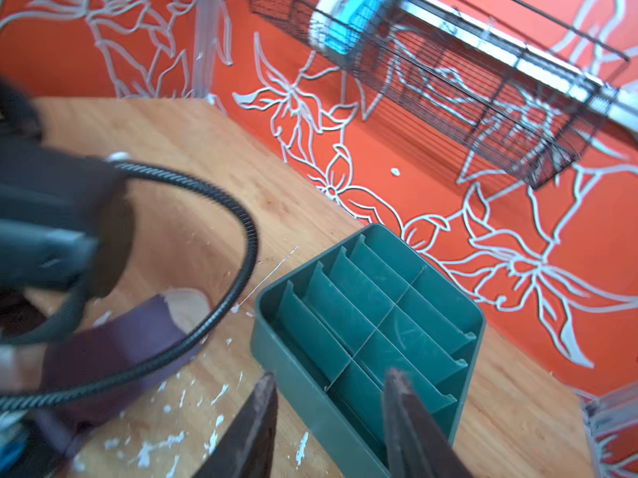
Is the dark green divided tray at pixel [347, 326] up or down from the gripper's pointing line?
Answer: You'd move down.
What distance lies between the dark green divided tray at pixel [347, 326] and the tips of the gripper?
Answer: My estimate: 289mm.
